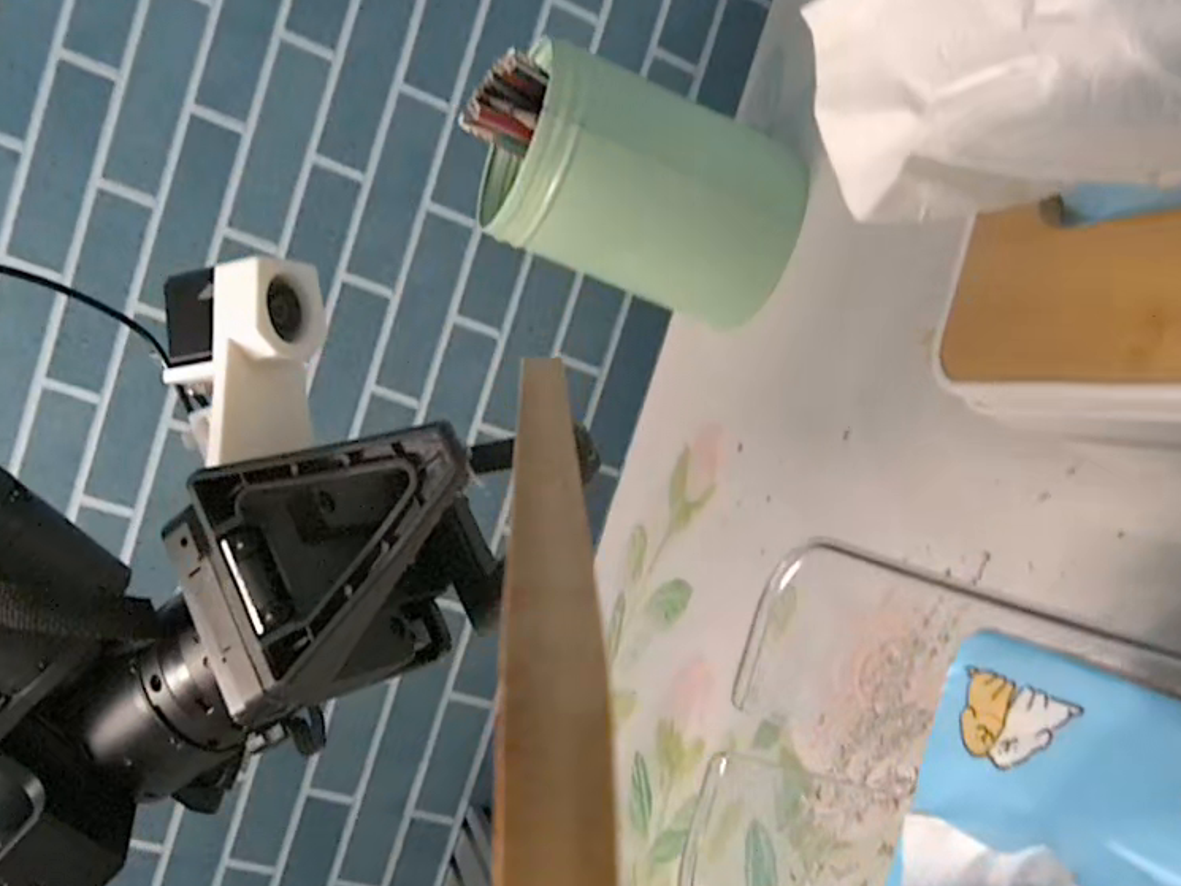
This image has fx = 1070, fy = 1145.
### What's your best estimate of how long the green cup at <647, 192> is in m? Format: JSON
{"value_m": 0.153}

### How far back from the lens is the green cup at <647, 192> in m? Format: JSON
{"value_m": 0.554}

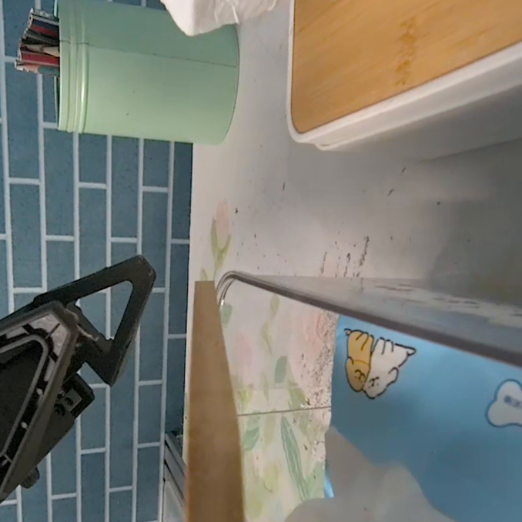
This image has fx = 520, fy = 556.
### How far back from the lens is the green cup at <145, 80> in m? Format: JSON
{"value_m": 0.443}

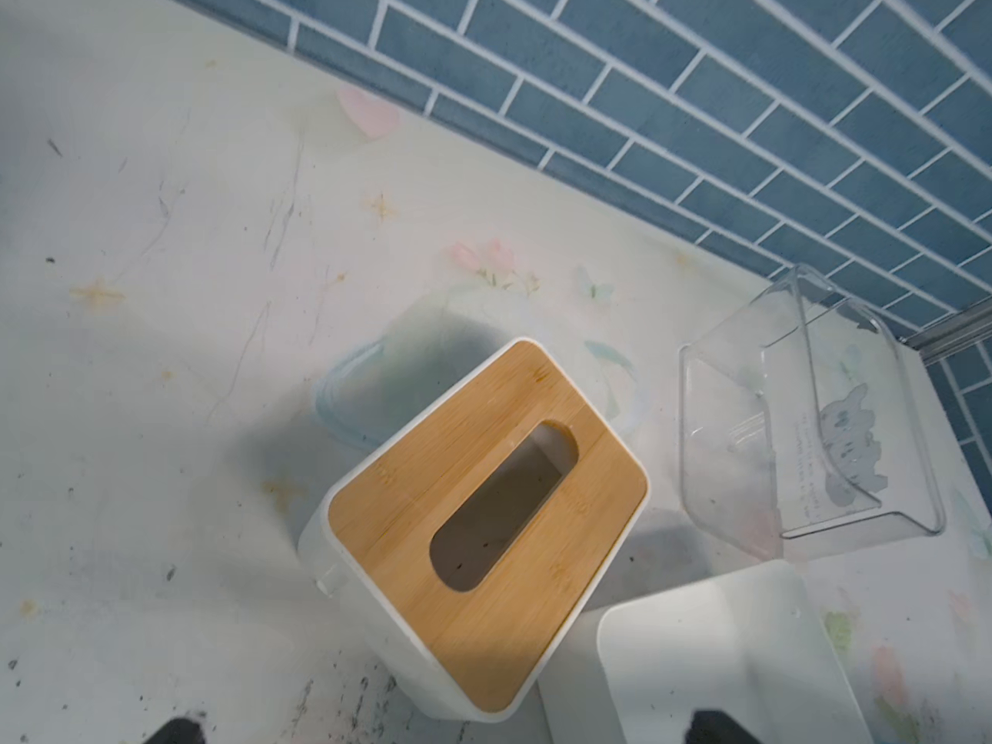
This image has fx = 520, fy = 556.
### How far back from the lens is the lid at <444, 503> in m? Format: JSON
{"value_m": 0.243}

